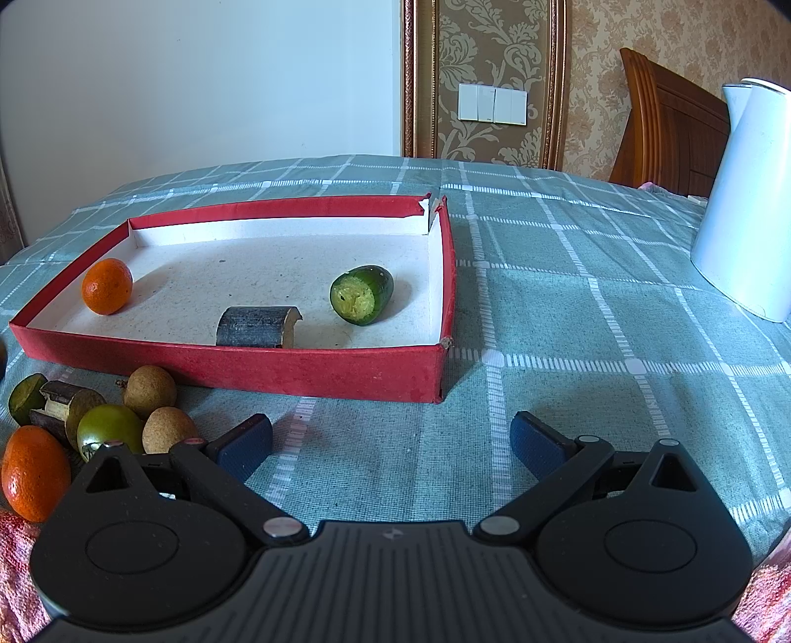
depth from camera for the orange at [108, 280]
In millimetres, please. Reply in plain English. Relative to the camera, the orange at [108, 280] sits at a depth of 208 millimetres.
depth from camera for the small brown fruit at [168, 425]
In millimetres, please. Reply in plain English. Relative to the camera, the small brown fruit at [168, 425] sits at a depth of 128 millimetres.
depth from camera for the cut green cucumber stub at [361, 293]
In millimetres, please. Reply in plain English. Relative to the camera, the cut green cucumber stub at [361, 293] sits at a depth of 200 millimetres.
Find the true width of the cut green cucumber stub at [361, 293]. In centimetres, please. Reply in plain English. Edge to edge, the cut green cucumber stub at [361, 293] spans 3.0 centimetres.
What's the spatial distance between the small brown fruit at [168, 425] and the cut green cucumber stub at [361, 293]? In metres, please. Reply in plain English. In the real scene, the small brown fruit at [168, 425] and the cut green cucumber stub at [361, 293] are separated by 0.119 metres, point to point.
